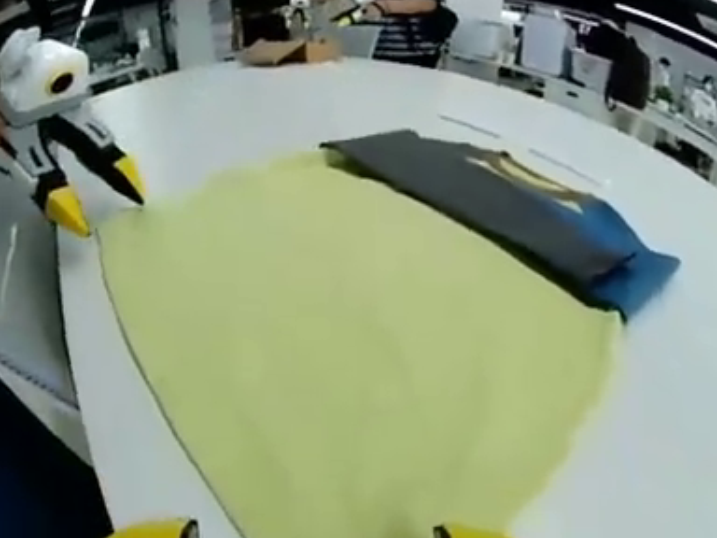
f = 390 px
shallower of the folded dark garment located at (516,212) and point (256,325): point (256,325)
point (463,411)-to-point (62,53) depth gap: 59 millimeters
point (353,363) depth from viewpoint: 178 millimeters
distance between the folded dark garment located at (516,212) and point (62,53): 391 millimeters
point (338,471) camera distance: 135 millimeters
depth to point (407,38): 1458 millimeters
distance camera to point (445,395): 164 millimeters
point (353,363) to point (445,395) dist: 45 millimeters
